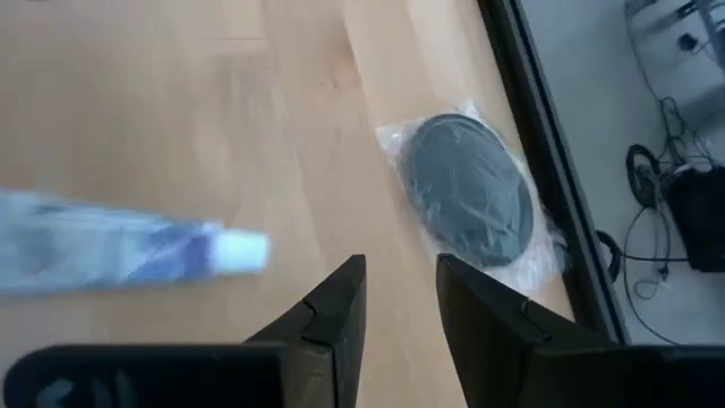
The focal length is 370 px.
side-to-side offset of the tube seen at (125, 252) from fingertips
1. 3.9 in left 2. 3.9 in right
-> 1
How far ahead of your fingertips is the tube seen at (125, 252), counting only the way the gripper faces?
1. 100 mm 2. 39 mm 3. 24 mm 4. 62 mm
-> 3
